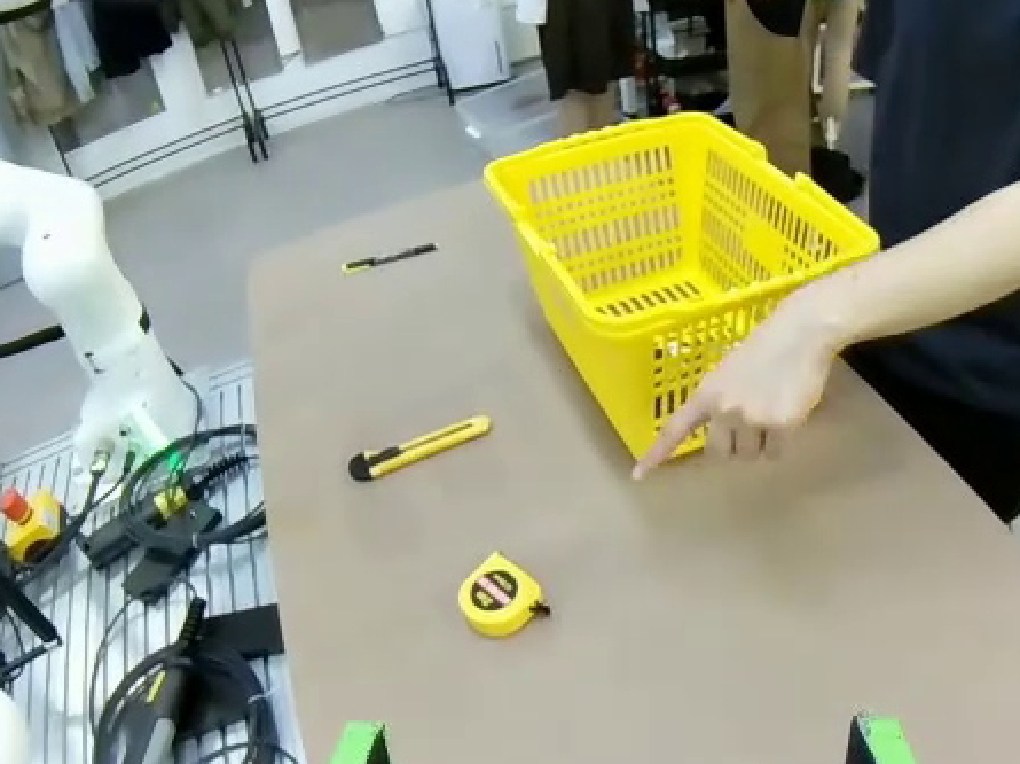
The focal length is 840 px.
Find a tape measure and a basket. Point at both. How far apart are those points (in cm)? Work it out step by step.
Tape measure: pixel (503, 593), depth ≈ 64.3 cm
Basket: pixel (730, 313), depth ≈ 61.4 cm
Difference in the image plane ≈ 27.5 cm
Depth difference = 64.3 - 61.4 = 2.9 cm
Straight-line distance = √(difference in the image plane² + depth difference²) = √(27.5² + 2.9²) = 27.7 cm
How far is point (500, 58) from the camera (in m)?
3.546
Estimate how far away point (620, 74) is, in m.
2.301
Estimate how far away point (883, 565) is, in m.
0.647
